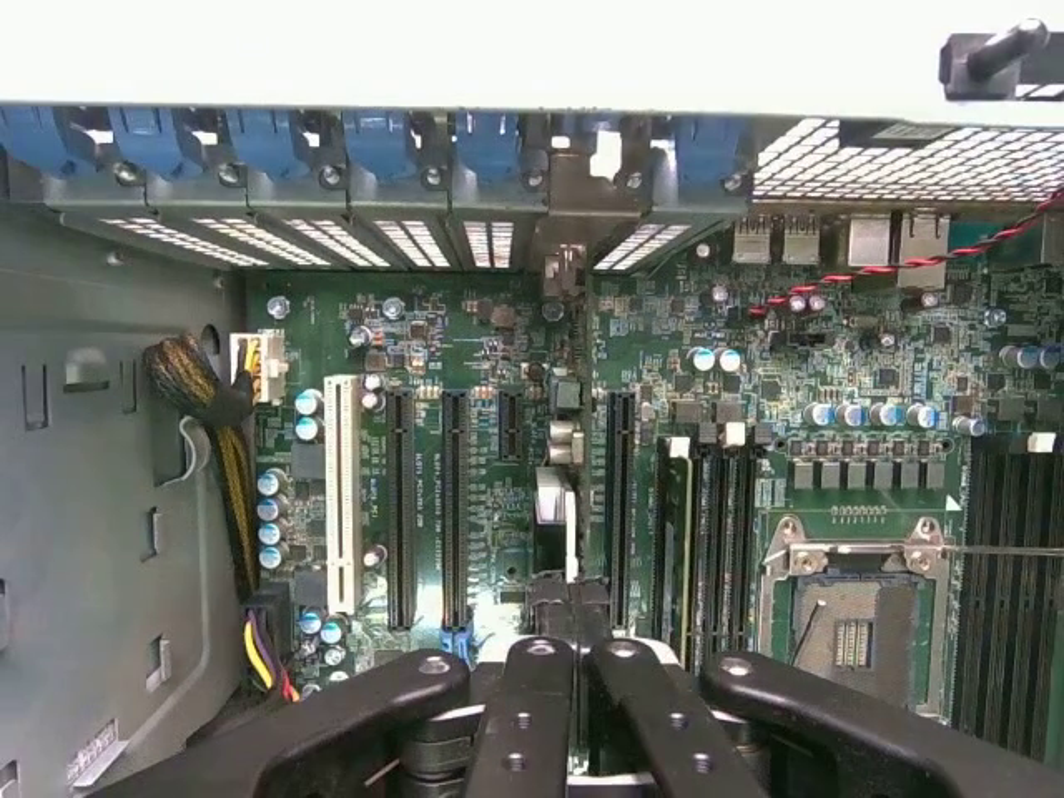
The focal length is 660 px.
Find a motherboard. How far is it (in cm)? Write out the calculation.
Position in the image: (800, 466)
Edge pixels: (260, 487), (1049, 487)
Apparent span = 1049 − 260 = 789 px
Real span ≈ 30.2 cm
Distance = focal length × real span / apparent span = 660 × 30.2 / 789 = 25.3 cm
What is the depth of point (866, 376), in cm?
24.9
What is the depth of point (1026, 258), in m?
0.236
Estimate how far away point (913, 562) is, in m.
0.251
